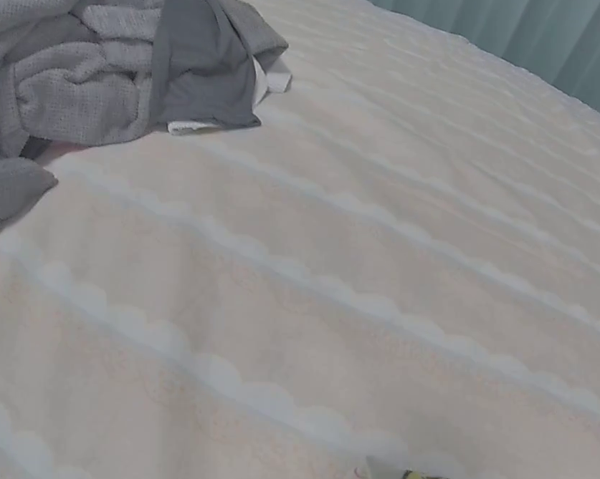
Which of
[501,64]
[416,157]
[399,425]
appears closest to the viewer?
[399,425]

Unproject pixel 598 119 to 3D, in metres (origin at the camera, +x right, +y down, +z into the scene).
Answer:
(0.632, -0.308, 0.650)

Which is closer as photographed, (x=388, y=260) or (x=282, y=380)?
(x=282, y=380)

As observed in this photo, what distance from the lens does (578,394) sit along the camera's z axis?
6.63 inches

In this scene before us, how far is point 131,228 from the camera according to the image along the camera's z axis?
0.24 metres

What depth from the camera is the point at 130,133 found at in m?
0.31

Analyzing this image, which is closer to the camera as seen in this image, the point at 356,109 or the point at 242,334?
the point at 242,334

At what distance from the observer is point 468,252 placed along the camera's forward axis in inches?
9.92

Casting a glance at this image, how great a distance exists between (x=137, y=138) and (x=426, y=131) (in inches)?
10.79

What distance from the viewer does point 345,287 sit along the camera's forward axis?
8.53 inches

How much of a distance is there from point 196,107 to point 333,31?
394 millimetres

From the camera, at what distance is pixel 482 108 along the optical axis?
479 millimetres

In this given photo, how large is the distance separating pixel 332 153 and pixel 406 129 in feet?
0.34

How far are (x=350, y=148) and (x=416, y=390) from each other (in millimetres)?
225

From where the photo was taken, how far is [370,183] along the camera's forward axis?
0.973ft

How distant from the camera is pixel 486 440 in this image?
14.9 cm

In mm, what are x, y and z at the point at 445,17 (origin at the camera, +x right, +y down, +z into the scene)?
(385, -694, 1015)

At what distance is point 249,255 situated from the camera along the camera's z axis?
229 mm

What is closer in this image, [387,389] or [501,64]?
[387,389]

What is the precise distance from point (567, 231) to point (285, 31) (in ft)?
1.61

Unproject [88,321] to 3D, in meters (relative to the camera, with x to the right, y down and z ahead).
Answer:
(-0.111, 0.037, 0.187)

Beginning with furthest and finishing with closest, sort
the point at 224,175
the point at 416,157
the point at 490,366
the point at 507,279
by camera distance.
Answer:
the point at 416,157, the point at 224,175, the point at 507,279, the point at 490,366

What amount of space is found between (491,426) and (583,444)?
0.207 ft
